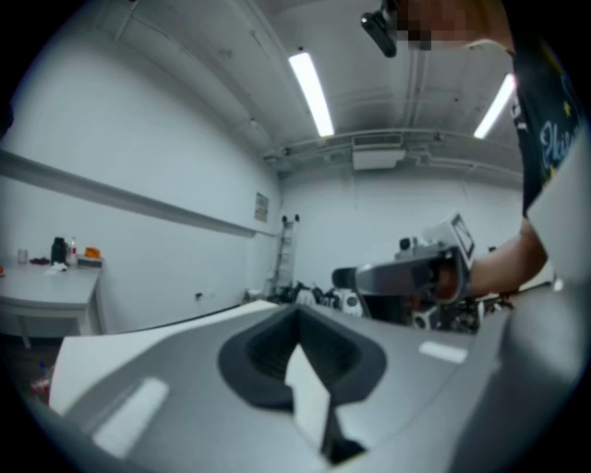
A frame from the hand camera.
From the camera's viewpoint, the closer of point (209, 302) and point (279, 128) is point (209, 302).
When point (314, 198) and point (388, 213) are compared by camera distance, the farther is point (314, 198).
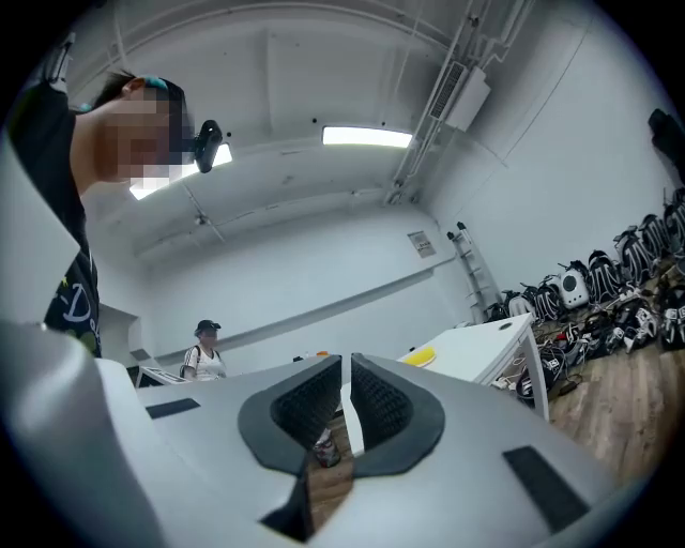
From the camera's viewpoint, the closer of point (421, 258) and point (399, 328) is point (399, 328).
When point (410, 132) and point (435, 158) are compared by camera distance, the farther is point (435, 158).
